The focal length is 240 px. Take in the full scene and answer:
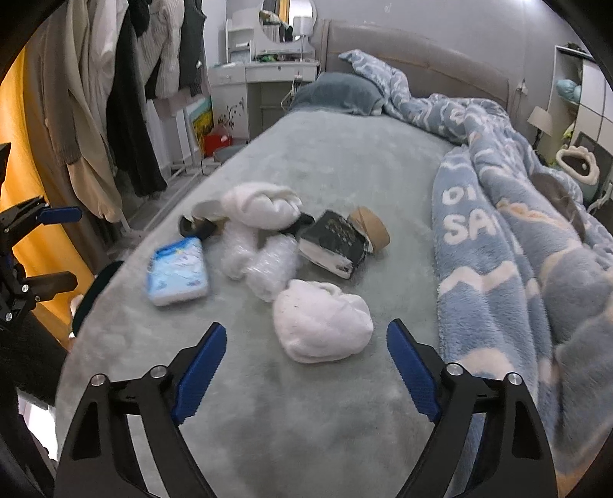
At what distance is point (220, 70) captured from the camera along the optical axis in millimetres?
1157

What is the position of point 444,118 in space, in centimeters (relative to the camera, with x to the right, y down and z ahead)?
(48.6, -49.0, 61.1)

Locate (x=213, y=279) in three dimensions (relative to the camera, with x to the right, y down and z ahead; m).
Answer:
(-0.086, 0.020, 0.205)

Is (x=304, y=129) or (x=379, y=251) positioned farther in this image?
(x=304, y=129)

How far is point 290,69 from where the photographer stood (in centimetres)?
115.9

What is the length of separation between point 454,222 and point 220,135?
1.629 m

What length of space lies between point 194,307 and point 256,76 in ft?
5.344

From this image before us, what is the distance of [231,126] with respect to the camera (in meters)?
1.485

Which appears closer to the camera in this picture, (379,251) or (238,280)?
(238,280)

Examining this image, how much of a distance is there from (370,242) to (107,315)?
0.892 feet

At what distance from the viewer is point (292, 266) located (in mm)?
189

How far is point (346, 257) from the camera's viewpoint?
7.88 inches

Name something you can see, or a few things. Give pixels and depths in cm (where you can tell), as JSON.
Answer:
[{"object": "headboard", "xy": [422, 50]}, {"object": "grey-blue pillow", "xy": [337, 96], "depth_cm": 81.5}, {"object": "blue patterned blanket", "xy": [517, 249]}, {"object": "dark book", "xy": [333, 249], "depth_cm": 19.9}]

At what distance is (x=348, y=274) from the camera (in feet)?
0.641

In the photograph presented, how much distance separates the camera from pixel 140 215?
978mm

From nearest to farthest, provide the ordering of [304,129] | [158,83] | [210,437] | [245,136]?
[210,437] < [304,129] < [158,83] < [245,136]

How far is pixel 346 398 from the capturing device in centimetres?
13.8

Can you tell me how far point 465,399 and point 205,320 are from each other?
0.596ft
